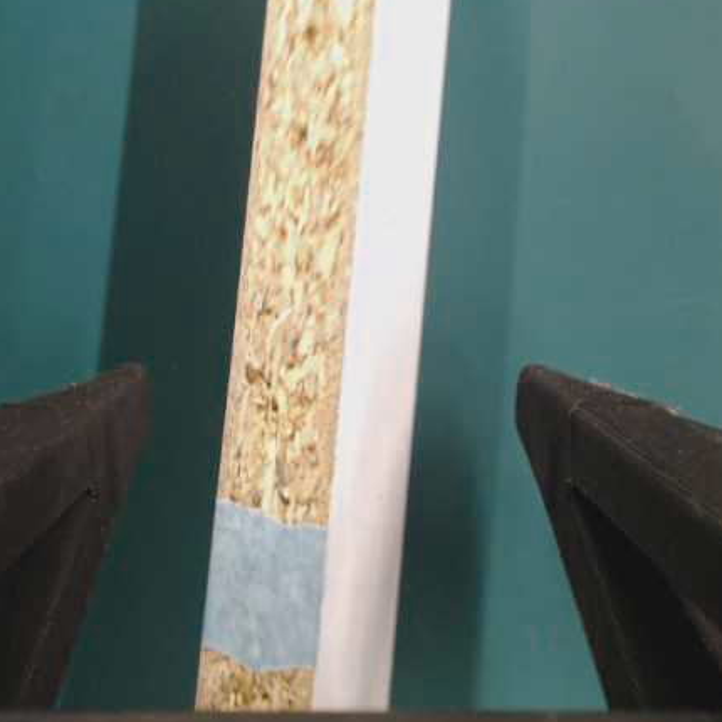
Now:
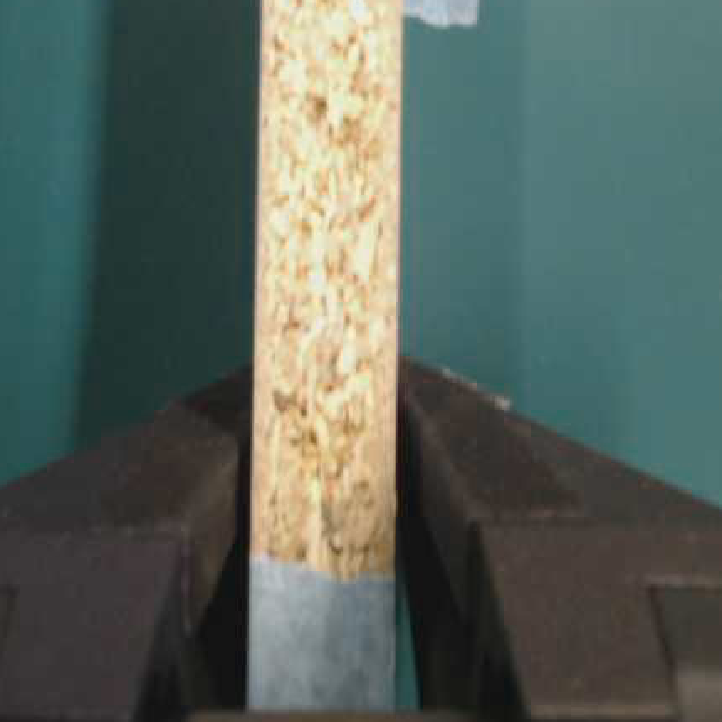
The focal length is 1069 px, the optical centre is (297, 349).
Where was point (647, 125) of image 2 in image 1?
[584, 144]
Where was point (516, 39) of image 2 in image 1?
[469, 69]
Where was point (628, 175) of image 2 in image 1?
[568, 188]
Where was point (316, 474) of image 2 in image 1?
[274, 435]
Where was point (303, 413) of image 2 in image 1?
[268, 385]
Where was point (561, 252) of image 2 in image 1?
[510, 257]
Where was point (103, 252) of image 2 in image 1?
[104, 261]
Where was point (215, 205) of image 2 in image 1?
[204, 218]
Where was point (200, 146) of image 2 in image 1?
[191, 166]
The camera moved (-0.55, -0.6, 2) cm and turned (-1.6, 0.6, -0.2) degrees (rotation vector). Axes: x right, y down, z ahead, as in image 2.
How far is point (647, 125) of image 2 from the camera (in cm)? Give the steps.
In image 1: (584, 144)
Lens distortion: small
Corrected for the turn = (584, 144) rotated by (1.6, -0.6, 0.2) degrees = (574, 114)
Parallax in x = 574 − 647 = -73 px
Pixels from centre = 574 − 297 = 277 px
Depth = (focal length × move right − pixels from centre × move ahead) / parallax = (1069 × (-0.55) − 277 × 2) / (-73) = (-587.95 − 554) / (-73) = -1141.95 / (-73) = 15.6 cm
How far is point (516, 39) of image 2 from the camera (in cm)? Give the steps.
In image 1: (469, 69)
Lens distortion: small
Corrected for the turn = (469, 69) rotated by (1.6, -0.6, 0.2) degrees = (460, 38)
Parallax in x = 460 − 516 = -56 px
Pixels from centre = 460 − 297 = 163 px
Depth = (focal length × move right − pixels from centre × move ahead) / parallax = (1069 × (-0.55) − 163 × 2) / (-56) = (-587.95 − 326) / (-56) = -913.95 / (-56) = 16.3 cm
